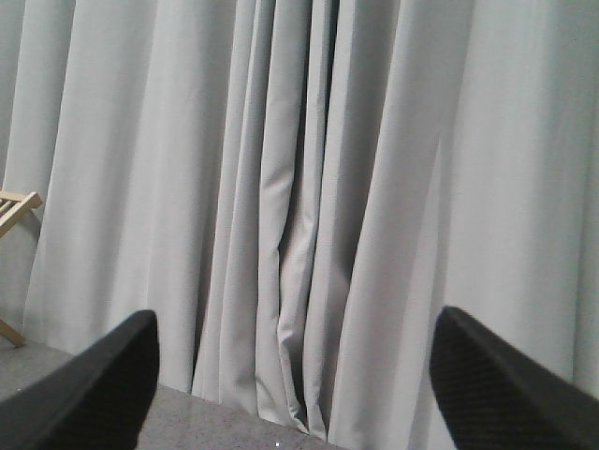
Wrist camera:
Work out whether pixel (414, 32) or pixel (159, 145) is the more distant one. Answer: Pixel (159, 145)
Work out whether pixel (119, 241) or pixel (279, 296) is the more distant one. Answer: Pixel (119, 241)
Work out whether pixel (20, 273) or pixel (182, 41) is the more distant one. Answer: Pixel (20, 273)
Guess how far pixel (33, 134) is from the lens. Answer: Roughly 84.8 cm
Please give distance of pixel (279, 296) from pixel (182, 41). Answer: Roughly 41.9 cm
How long would a straight line from pixel (33, 134) to pixel (119, 241) be? Answer: Roughly 25.7 cm
